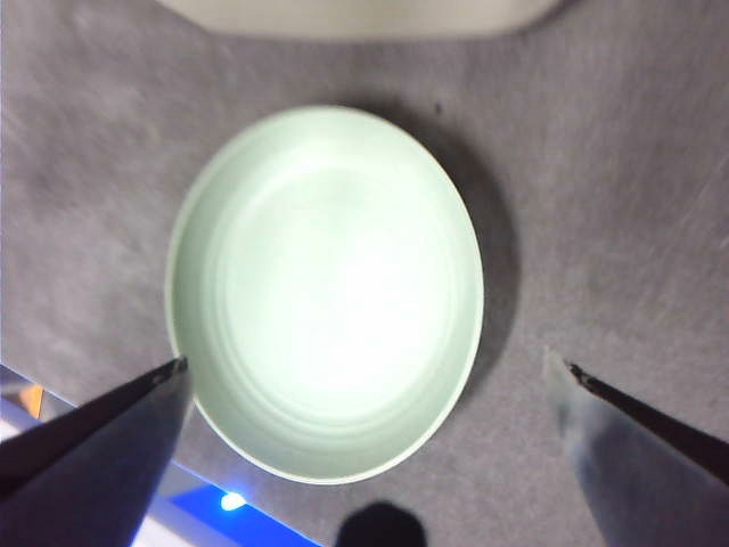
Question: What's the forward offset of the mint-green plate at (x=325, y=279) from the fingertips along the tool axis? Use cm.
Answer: approximately 16.1 cm

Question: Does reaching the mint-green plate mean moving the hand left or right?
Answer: left

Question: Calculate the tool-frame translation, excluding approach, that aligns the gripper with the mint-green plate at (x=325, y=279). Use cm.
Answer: left by 2.8 cm, then down by 4.0 cm

